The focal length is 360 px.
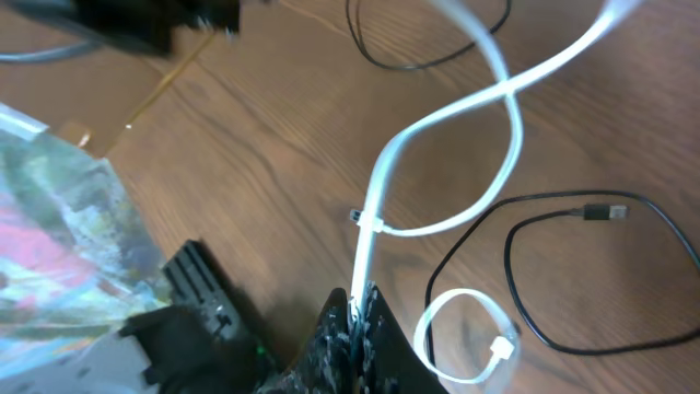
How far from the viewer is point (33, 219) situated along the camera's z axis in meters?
0.703

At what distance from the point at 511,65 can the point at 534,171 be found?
145 mm

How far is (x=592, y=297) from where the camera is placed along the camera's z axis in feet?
1.035

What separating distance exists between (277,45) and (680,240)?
0.600 m

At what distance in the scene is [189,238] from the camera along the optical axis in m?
0.533

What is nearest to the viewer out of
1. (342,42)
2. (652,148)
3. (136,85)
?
(652,148)

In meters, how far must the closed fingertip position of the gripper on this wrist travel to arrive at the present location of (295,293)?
0.352

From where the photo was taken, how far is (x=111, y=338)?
0.270 meters

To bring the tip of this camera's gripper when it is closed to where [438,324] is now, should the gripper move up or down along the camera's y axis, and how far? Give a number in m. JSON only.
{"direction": "down", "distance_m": 0.096}

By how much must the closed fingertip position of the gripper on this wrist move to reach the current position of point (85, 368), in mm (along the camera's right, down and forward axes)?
(-184, 87, 153)

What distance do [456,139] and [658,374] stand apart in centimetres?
27.9

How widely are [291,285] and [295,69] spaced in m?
0.345

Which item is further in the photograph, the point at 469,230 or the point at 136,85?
the point at 136,85

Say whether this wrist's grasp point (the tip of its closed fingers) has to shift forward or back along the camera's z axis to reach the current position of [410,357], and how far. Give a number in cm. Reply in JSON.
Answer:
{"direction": "back", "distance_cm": 3.5}

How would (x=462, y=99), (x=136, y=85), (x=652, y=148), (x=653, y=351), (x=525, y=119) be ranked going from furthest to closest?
(x=136, y=85) > (x=462, y=99) > (x=525, y=119) > (x=652, y=148) > (x=653, y=351)

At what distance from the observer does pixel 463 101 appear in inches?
17.21

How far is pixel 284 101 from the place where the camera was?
22.06 inches

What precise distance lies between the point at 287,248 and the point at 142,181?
1.134 feet

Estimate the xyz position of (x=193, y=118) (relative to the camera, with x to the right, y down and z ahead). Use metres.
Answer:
(-0.277, -0.137, 0.637)

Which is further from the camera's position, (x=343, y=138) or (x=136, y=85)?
(x=136, y=85)

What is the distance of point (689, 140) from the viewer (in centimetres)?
33.1

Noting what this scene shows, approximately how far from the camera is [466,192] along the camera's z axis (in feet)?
1.297

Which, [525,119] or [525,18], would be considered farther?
[525,18]

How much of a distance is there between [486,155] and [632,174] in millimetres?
136

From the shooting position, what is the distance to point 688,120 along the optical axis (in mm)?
337

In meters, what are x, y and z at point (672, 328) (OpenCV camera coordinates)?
(0.266, 0.109, 0.288)

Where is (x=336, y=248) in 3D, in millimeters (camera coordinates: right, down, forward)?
(-12, 65, 432)
